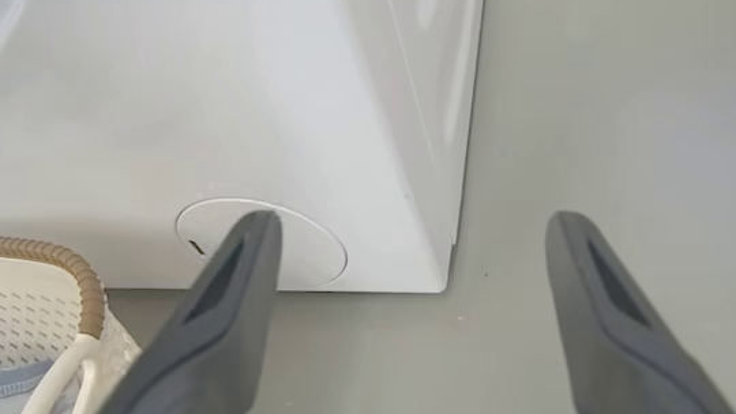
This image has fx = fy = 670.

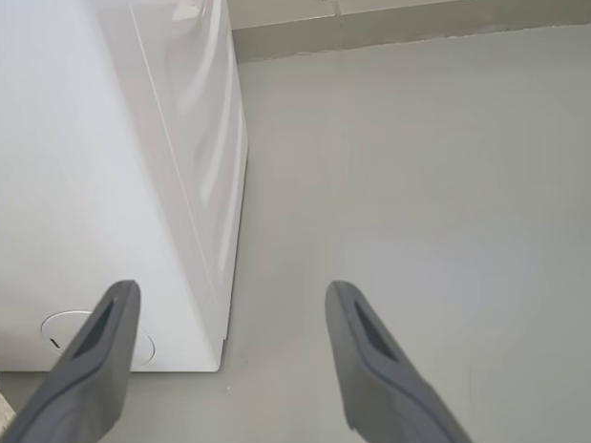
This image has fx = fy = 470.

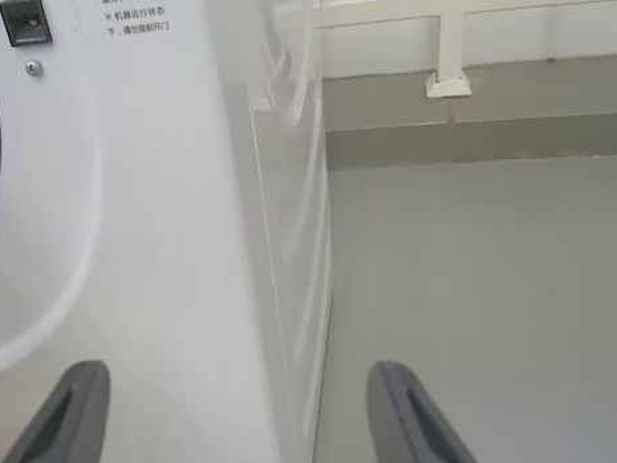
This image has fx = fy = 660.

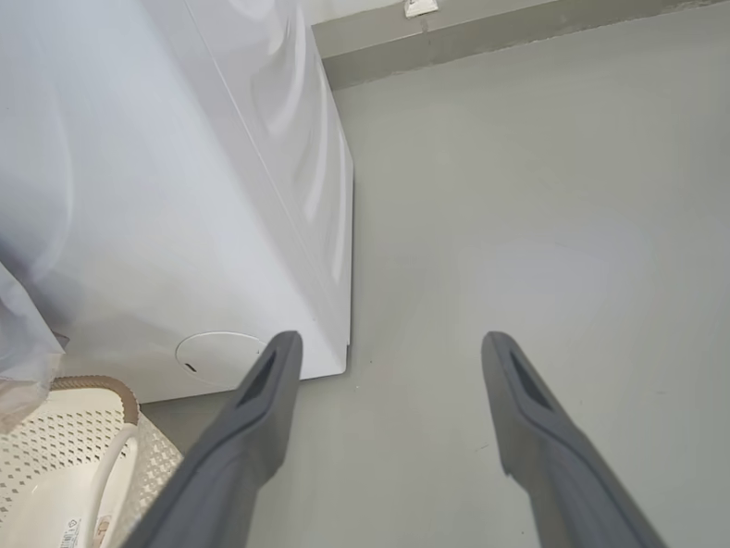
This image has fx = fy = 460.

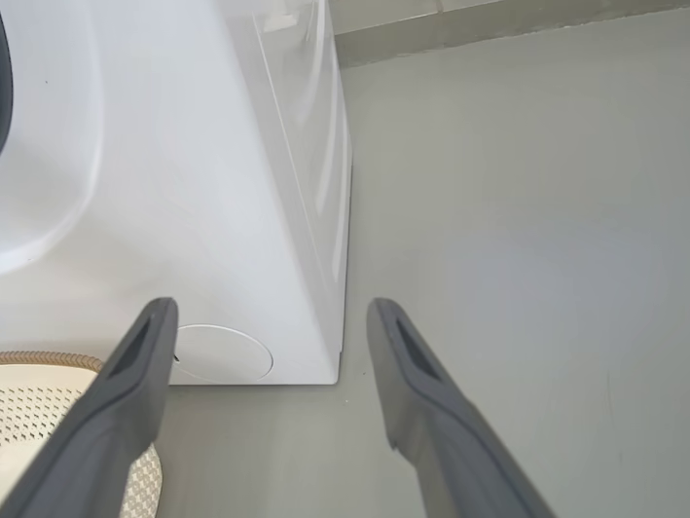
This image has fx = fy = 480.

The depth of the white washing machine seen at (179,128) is 0.252 m.
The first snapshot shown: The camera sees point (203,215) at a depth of 0.389 m.
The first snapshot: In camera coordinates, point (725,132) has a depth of 0.450 m.
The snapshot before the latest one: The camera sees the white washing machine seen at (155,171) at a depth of 0.287 m.
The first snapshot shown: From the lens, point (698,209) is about 0.425 m away.
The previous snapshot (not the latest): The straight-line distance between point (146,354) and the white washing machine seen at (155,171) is 0.224 m.
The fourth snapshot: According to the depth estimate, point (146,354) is 0.442 m from the camera.
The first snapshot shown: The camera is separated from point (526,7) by 0.579 m.
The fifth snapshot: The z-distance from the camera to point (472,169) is 0.661 m.
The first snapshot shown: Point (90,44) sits 0.283 m from the camera.
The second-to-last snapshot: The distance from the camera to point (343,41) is 0.925 m.
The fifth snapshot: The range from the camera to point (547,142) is 0.671 m.
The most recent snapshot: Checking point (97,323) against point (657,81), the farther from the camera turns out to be point (657,81).
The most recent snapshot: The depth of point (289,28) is 0.349 m.
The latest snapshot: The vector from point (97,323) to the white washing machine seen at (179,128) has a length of 0.239 m.
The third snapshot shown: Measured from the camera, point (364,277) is 0.830 m away.
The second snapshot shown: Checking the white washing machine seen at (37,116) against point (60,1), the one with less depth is point (60,1).
